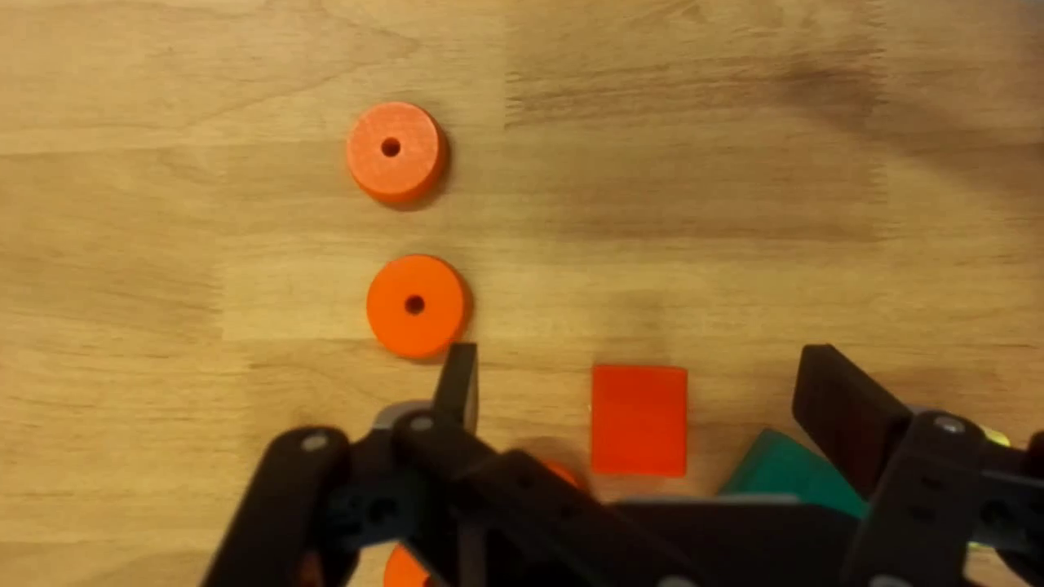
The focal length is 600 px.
The orange block near [639, 418] measures 3 centimeters across.
The picture puts the orange block near [639, 418] at a depth of 18 centimeters.
Seen from the camera, the green block near [780, 467] lies at a depth of 17 centimeters.
